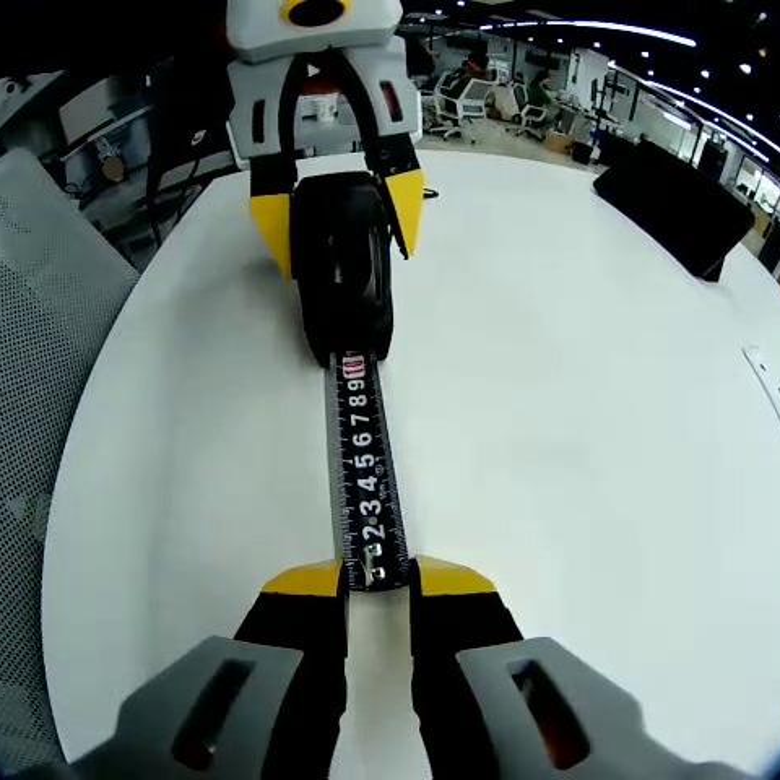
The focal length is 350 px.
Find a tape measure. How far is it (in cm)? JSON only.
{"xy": [368, 515], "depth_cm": 11.9}
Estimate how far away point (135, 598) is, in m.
0.113
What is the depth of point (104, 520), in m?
0.134
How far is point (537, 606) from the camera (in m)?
0.110
